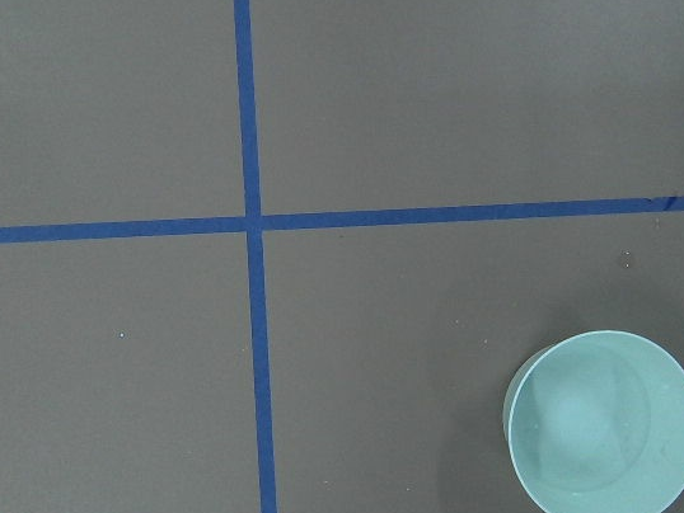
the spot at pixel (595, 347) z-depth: 39.4 cm
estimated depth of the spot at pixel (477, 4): 40.1 cm
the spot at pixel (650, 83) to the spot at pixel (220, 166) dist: 29.9 cm
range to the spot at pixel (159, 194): 38.7 cm
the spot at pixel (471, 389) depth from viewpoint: 39.3 cm
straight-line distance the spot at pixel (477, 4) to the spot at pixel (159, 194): 24.8 cm
